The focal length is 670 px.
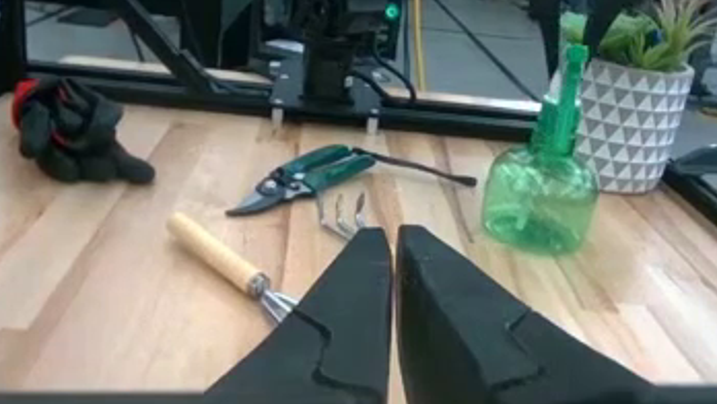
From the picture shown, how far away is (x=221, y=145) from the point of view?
0.661m

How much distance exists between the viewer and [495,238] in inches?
21.38

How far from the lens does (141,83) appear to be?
755mm

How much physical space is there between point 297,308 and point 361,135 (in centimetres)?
66.4

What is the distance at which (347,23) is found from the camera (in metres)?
0.695

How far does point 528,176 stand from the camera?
0.511 m

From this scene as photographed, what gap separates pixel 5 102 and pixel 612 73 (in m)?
0.627

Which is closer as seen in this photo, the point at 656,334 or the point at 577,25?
the point at 656,334

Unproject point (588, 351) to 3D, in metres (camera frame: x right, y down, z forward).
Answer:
(0.023, 0.015, 0.068)

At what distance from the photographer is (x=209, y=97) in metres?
0.745

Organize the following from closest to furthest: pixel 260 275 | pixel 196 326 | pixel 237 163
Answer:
pixel 196 326 → pixel 260 275 → pixel 237 163

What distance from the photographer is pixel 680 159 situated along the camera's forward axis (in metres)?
0.690

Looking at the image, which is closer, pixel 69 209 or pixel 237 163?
pixel 69 209

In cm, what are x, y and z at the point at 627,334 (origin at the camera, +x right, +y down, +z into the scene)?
(17.3, 8.5, 44.6)

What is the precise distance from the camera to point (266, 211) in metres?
0.542

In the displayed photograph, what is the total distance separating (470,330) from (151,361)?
1.066 ft

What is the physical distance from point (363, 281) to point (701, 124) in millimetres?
4655

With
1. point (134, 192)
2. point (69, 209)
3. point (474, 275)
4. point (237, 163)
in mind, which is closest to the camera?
point (474, 275)

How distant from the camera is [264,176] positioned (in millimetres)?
606

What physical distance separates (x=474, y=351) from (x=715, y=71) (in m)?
5.818

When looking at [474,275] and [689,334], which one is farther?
[689,334]

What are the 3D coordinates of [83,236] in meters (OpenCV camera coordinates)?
(-0.196, 0.024, 0.470)

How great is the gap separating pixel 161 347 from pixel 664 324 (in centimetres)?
32.8
